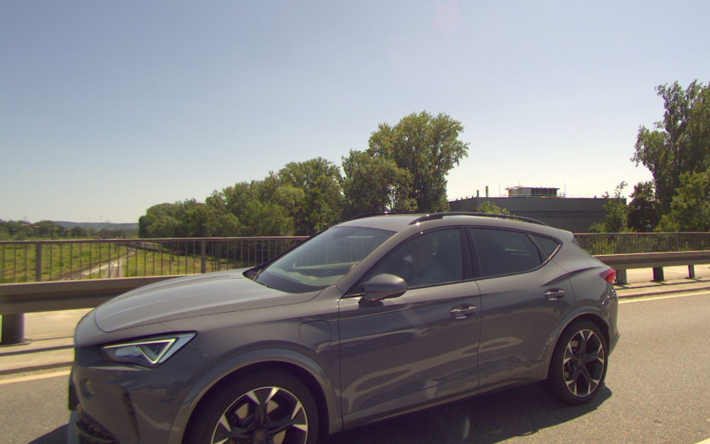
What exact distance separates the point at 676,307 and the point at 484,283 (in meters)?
6.25

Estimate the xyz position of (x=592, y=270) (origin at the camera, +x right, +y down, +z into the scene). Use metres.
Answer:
(2.06, 0.40, 3.92)

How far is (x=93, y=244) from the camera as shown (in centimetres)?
770

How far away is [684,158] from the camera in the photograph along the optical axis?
73847 millimetres

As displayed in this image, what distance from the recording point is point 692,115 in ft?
241

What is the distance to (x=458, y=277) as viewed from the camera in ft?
11.7

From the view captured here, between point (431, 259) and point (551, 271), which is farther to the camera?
point (551, 271)

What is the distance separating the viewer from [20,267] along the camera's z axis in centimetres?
741

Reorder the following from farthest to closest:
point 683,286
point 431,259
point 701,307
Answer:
1. point 683,286
2. point 701,307
3. point 431,259

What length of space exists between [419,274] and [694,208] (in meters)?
62.6

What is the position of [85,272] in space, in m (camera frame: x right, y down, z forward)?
(-4.42, 0.79, 7.79)

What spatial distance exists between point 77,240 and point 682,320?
31.0ft

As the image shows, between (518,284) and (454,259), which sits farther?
(454,259)

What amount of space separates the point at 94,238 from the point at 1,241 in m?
1.21

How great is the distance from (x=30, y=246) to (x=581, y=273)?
781 cm

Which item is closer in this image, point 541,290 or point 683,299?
point 541,290

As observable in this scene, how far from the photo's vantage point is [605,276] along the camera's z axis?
3941mm

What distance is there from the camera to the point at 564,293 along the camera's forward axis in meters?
3.65

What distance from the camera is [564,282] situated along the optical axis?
366 centimetres

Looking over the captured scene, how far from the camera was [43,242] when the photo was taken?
24.5 feet

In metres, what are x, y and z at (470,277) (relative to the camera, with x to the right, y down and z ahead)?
(0.93, 0.43, 3.65)

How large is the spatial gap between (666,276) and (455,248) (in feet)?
31.6

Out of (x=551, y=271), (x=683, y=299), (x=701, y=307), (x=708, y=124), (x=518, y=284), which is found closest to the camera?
(x=518, y=284)
